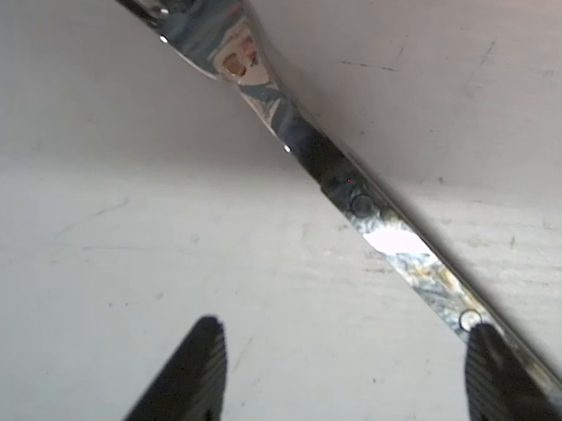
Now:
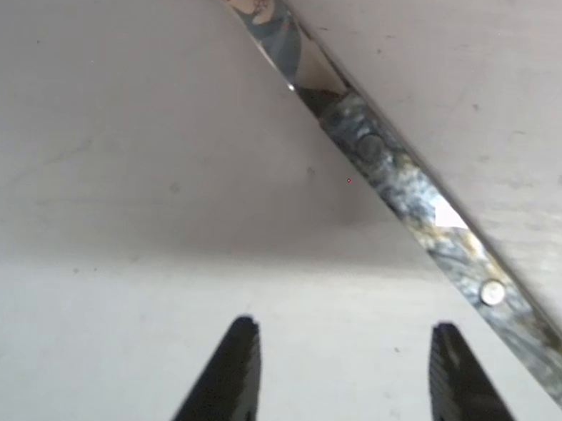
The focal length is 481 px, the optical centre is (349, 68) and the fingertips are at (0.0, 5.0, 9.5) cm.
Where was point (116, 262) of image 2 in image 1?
[144, 299]
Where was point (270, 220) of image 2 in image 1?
[271, 268]
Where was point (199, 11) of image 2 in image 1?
[217, 100]
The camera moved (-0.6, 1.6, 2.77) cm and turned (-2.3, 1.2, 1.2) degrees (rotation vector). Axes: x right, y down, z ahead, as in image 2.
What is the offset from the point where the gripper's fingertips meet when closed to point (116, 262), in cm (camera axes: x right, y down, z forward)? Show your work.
In image 1: (144, 299)
Lens distortion: small
Without the rotation = (144, 299) rotated by (2.3, -1.2, -1.2) degrees = (141, 282)
Parallax in x = 141 - 116 = 25 px
Pixels from centre = 141 - 349 = -208 px
Depth = (focal length · move right - pixels from centre · move ahead) / parallax = (481 · (-0.6) - (-208) · 2.77) / 25 = (-288.6 - (-576.16)) / 25 = 287.56 / 25 = 11.5 cm
Right of the camera ≈ -5.6 cm
Down from the camera ≈ 4.4 cm
From the fingertips = (right, down, depth) - fingertips = (-5.6, 4.4, 11.5) - (0.0, 5.0, 9.5) = (-5.6, -0.6, 2.0) cm
Between the fingers? no
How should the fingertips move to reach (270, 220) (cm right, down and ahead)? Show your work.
In image 1: (271, 268)
Lens distortion: small, but non-square pixels can throw off triangulation
Depth by eye ≈ 12.1 cm
Right of the camera ≈ -2.0 cm
Down from the camera ≈ 3.6 cm
From the fingertips = (right, down, depth) - fingertips = (-2.0, 3.6, 12.1) - (0.0, 5.0, 9.5) = (-2.0, -1.4, 2.6) cm
Between the fingers? no
